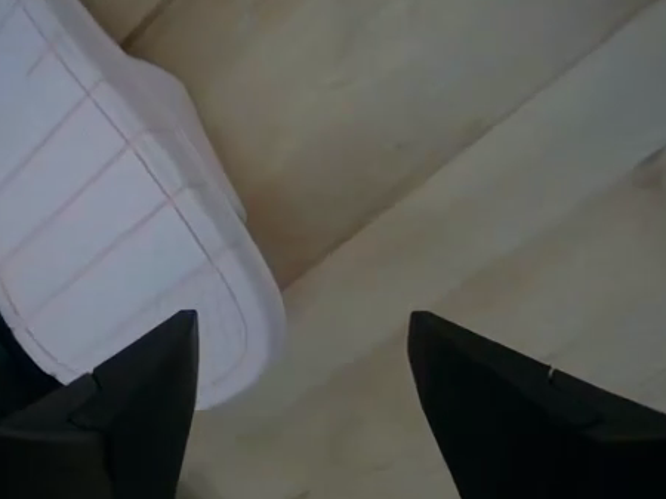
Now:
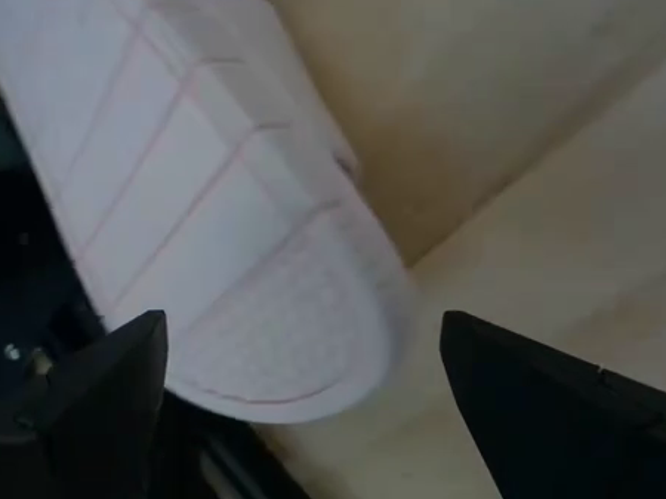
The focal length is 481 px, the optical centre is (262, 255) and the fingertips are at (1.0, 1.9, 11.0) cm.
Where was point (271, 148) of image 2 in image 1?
[196, 200]
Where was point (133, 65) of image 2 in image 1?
[80, 120]
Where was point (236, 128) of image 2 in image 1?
[170, 182]
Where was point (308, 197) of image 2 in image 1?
[219, 238]
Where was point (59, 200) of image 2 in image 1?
out of view
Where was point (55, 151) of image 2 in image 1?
out of view
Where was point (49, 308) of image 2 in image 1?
out of view
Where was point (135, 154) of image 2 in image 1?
[72, 191]
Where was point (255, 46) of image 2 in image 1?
[181, 122]
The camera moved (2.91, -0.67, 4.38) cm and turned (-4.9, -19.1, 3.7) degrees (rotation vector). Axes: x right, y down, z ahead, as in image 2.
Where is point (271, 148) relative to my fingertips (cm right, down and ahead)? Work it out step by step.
Match in image 1: (196, 200)
Lens distortion: small
With the camera's turn undone = (196, 200) rotated by (4.9, 19.1, -3.7) degrees = (353, 156)
Shift in x = 353 - 271 = 82 px
Pixels from centre = 353 - 262 = 91 px
Depth = (focal length * move right - pixels from centre * move ahead) / shift = (481 * 2.91 - 91 * 4.38) / 82 = (1399.71 - 398.58) / 82 = 1001.13 / 82 = 12.2 cm
Right of the camera = (x - centre x) * depth / focal length = (271 - 262) * 12.2 / 481 = 0.2 cm
Down from the camera = (y - centre y) * depth / focal length = (148 - 255) * 12.2 / 481 = -2.7 cm
From the fingertips = (right, down, depth) - fingertips = (0.2, -2.7, 12.2) - (1.0, 1.9, 11.0) = (-0.8, -4.6, 1.2) cm
Would closing now pinch that exact spot? no
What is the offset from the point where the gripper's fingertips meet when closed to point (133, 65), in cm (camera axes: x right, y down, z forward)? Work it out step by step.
Match in image 1: (80, 120)
Lens distortion: small
With the camera's turn undone = (80, 120) rotated by (4.9, 19.1, -3.7) degrees = (237, 92)
Shift in x = 237 - 133 = 104 px
Pixels from centre = 237 - 262 = -25 px
Depth = (focal length * move right - pixels from centre * move ahead) / shift = (481 * 2.91 - (-25) * 4.38) / 104 = (1399.71 - (-109.5)) / 104 = 1509.21 / 104 = 14.5 cm
Right of the camera = (x - centre x) * depth / focal length = (133 - 262) * 14.5 / 481 = -3.9 cm
Down from the camera = (y - centre y) * depth / focal length = (65 - 255) * 14.5 / 481 = -5.7 cm
From the fingertips = (right, down, depth) - fingertips = (-3.9, -5.7, 14.5) - (1.0, 1.9, 11.0) = (-4.9, -7.6, 3.5) cm
Would closing now pinch that exact spot? no
